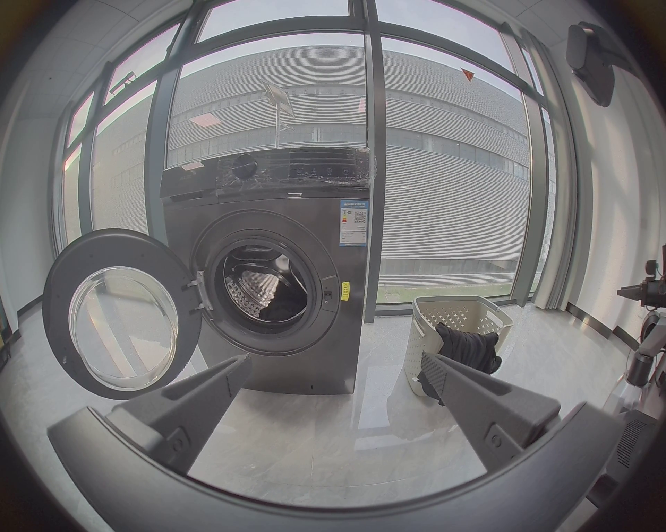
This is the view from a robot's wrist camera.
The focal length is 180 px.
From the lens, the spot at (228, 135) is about 86.3 centimetres away.
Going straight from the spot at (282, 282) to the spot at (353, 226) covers 38.5 centimetres.
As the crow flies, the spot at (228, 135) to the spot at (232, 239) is 93.6 centimetres.
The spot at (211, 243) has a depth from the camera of 43.5 centimetres.
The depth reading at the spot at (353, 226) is 42.3 centimetres.
